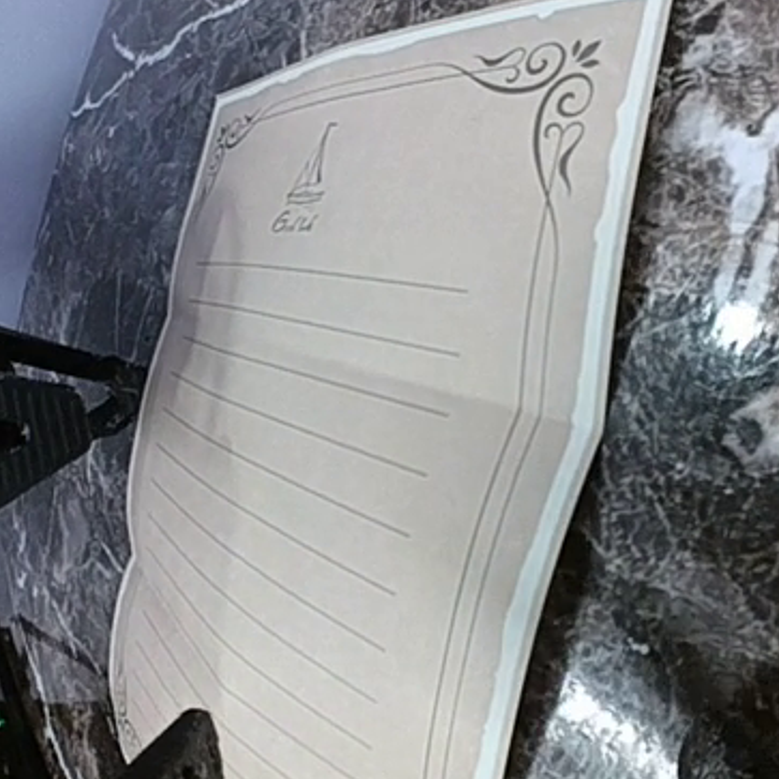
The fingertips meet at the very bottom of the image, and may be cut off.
How far do you have to raise or lower the gripper, in its own frame, to point straight at the sheet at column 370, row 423?
=> 0.4 inches up
Relative to my gripper, is the sheet on the left or the right?
A: right
B: left
=> B
If we only count the gripper's forward direction, how far is the sheet from the fingertips?
A: 3.1 inches
B: 0.8 inches
C: 6.1 inches
D: 1.6 inches
=> A
